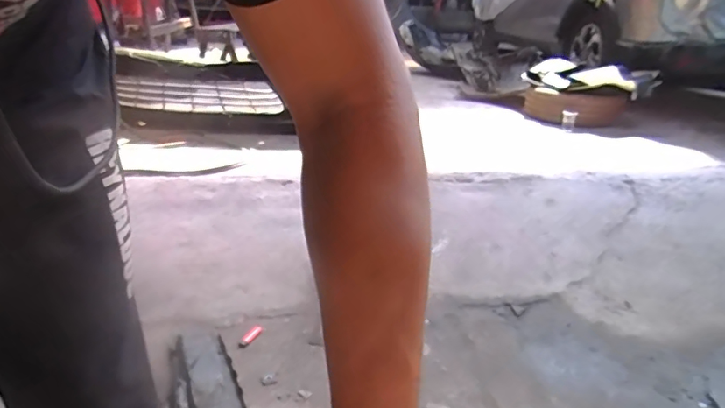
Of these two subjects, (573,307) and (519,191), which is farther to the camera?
(519,191)

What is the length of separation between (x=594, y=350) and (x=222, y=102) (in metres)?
1.919

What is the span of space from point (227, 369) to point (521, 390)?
672 millimetres

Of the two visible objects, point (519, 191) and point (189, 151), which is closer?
point (519, 191)

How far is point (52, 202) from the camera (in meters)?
0.455

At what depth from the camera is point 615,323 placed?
135.1 cm

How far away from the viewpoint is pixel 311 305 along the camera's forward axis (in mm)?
1401

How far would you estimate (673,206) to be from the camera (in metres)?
1.878

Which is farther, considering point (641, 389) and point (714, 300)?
point (714, 300)

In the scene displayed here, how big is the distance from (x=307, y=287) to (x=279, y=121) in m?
1.239

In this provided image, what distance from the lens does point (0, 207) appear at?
0.441m

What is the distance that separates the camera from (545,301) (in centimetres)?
143.8

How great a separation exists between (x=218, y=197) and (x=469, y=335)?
1.006 m

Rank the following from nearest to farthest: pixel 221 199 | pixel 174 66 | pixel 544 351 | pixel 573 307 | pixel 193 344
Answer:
pixel 193 344
pixel 544 351
pixel 573 307
pixel 221 199
pixel 174 66

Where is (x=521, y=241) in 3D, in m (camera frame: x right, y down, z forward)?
(0.543, 0.127, 1.678)

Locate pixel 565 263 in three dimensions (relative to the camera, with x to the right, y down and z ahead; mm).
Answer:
(663, 193, 1606)

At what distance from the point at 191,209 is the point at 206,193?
0.343ft

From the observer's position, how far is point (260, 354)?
1.242 m

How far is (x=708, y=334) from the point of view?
1299mm

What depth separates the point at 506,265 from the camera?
1606 mm

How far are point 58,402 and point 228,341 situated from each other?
2.563ft

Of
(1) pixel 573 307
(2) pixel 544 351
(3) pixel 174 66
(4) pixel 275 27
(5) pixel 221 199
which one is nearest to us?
(4) pixel 275 27

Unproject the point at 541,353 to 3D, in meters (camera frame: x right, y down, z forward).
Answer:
(0.458, 0.382, 1.256)
